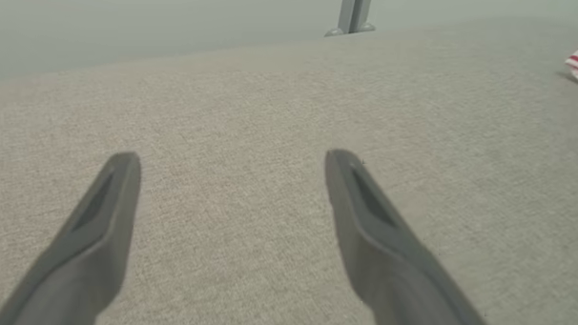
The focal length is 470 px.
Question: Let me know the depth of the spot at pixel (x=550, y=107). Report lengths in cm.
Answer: 36.4

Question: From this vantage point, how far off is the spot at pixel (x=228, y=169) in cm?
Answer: 25.7

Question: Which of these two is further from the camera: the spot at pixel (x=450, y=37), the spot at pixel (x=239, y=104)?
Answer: spot at pixel (x=450, y=37)

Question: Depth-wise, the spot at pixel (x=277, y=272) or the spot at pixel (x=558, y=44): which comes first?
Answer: spot at pixel (x=277, y=272)

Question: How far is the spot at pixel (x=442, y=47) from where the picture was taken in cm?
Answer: 46.1

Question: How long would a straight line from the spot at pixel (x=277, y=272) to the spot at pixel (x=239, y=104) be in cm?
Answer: 14.5

